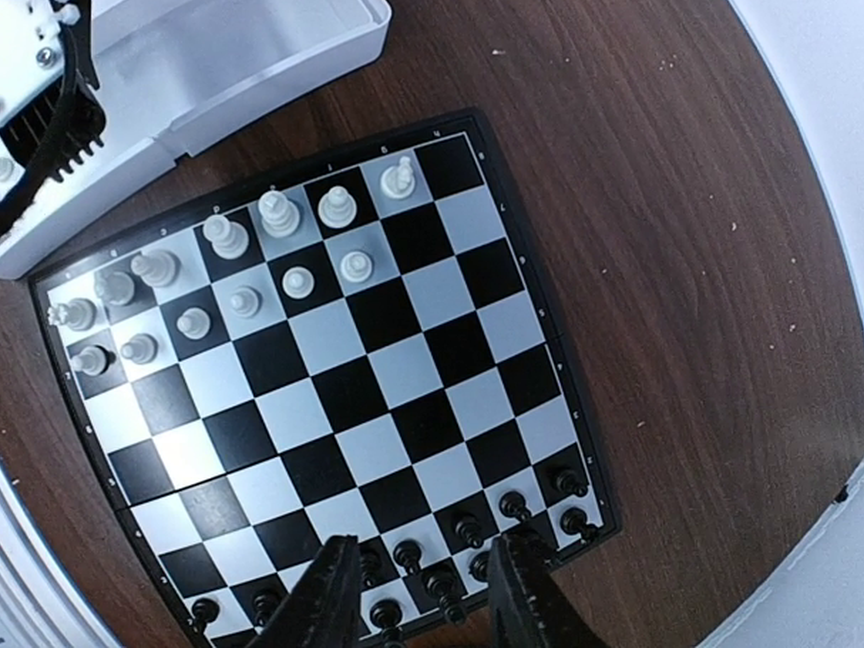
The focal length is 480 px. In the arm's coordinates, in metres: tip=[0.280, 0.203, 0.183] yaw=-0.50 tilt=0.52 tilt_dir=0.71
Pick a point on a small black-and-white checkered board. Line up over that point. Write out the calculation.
Small black-and-white checkered board: at (373, 409)
Where the gripper would land: (364, 429)
Gap right in the picture ≈ 0.005 m
Gap up in the picture ≈ 0.012 m
Picture right, in the arm's axes = (cos(yaw), sin(yaw)) = (cos(-0.50), sin(-0.50)) = (0.878, -0.479)
Picture up, in the arm's axes = (-sin(yaw), cos(yaw)) = (0.479, 0.878)
Move = gap right · picture right + gap up · picture up = 0.005 · (0.878, -0.479) + 0.012 · (0.479, 0.878) = (0.010, 0.008) m
New position = tip + move = (0.280, 0.203) + (0.010, 0.008) = (0.290, 0.211) m
Distance to move = √(0.010² + 0.008²) = 0.013 m
Lined up already (within 0.02 m)? 0.013 < 0.02, so yes
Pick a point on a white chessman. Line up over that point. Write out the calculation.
White chessman: at (225, 234)
Where the gripper would land: (364, 429)
Gap right in the picture ≈ -0.069 m
Gap up in the picture ≈ 0.099 m
Picture right, in the arm's axes = (cos(yaw), sin(yaw)) = (cos(-0.50), sin(-0.50)) = (0.878, -0.479)
Picture up, in the arm's axes = (-sin(yaw), cos(yaw)) = (0.479, 0.878)
Move = gap right · picture right + gap up · picture up = -0.069 · (0.878, -0.479) + 0.099 · (0.479, 0.878) = (-0.013, 0.120) m
New position = tip + move = (0.280, 0.203) + (-0.013, 0.120) = (0.267, 0.323) m
Distance to move = √((-0.013)² + 0.120²) = 0.121 m
Lined up already (within 0.02 m)? 0.121 ≥ 0.02, so no
